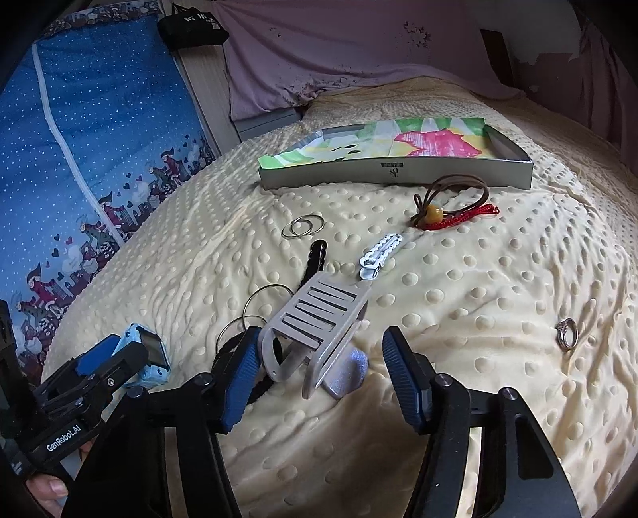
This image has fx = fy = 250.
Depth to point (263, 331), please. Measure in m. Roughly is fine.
~0.10 metres.

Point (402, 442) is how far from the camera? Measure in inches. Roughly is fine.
~3 inches.

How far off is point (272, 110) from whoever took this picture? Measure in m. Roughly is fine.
~1.20 metres.

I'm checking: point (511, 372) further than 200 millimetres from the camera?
No.

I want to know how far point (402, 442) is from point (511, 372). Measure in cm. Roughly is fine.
~6 centimetres.

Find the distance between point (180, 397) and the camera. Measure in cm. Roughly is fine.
~6 centimetres.

